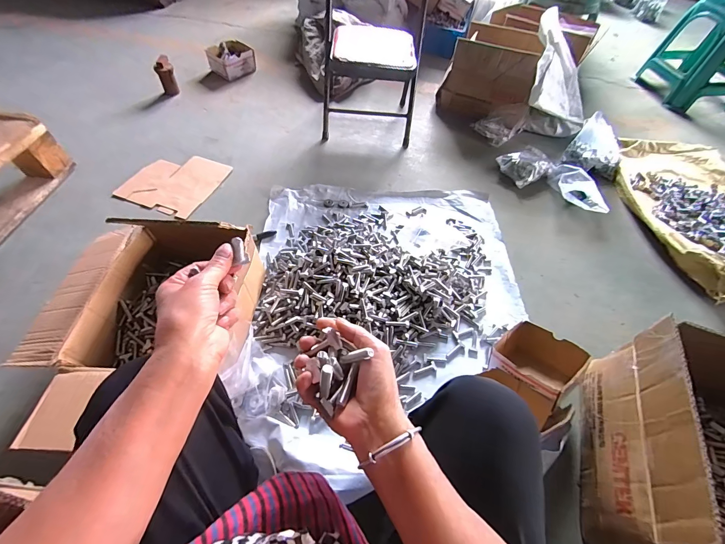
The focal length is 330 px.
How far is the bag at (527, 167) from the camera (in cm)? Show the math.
Endpoints: (504, 175), (546, 155)
True size ≈ 16.1 cm
Apparent size = √((546 − 504)² + (175 − 155)²) = 47 px
Depth = focal length × true size / apparent size = 330 × 16.1 / 47 = 113.0 cm
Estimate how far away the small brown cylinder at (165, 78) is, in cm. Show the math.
Endpoints: (159, 55), (177, 95)
True size ≈ 17.3 cm
Apparent size = √((177 − 159)² + (95 − 55)²) = 44 px
Depth = focal length × true size / apparent size = 330 × 17.3 / 44 = 129.8 cm
